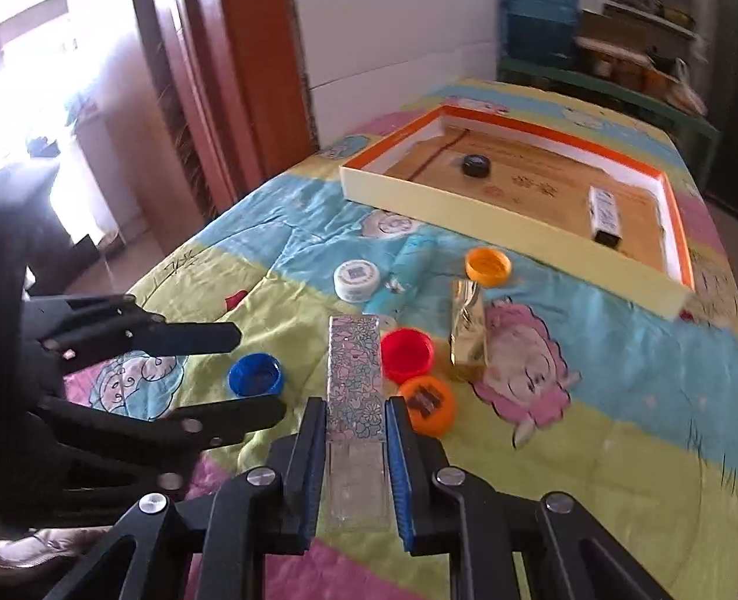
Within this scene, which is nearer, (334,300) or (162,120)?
(334,300)

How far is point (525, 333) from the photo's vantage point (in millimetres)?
200

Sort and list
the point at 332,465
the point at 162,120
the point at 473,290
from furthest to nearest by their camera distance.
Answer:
1. the point at 162,120
2. the point at 473,290
3. the point at 332,465

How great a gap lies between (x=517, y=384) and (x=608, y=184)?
0.298 metres

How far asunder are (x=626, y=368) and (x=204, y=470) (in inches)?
9.80

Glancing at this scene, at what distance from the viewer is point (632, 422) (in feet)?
0.498

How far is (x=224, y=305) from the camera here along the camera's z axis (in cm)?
23.8

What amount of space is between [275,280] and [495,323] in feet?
0.499

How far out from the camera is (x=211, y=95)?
323 mm

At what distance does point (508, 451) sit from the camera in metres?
0.154

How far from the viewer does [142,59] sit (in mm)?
347

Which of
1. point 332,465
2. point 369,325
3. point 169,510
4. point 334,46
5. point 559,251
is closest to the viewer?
point 169,510

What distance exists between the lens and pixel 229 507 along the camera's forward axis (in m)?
0.063

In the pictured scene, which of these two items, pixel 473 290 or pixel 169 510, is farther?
pixel 473 290

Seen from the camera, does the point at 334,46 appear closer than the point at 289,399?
No

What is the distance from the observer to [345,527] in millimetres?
93

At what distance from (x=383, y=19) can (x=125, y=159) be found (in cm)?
58.9

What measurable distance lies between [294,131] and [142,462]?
14.97 inches

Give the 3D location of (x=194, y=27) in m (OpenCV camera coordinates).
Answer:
(-0.179, -0.290, 0.261)

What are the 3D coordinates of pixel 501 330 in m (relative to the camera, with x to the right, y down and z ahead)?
(0.080, 0.018, 0.204)

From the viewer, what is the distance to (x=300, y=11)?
0.303 metres

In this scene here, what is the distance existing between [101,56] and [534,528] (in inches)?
32.61

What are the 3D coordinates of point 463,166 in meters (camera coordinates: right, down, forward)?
(0.095, -0.134, 0.334)
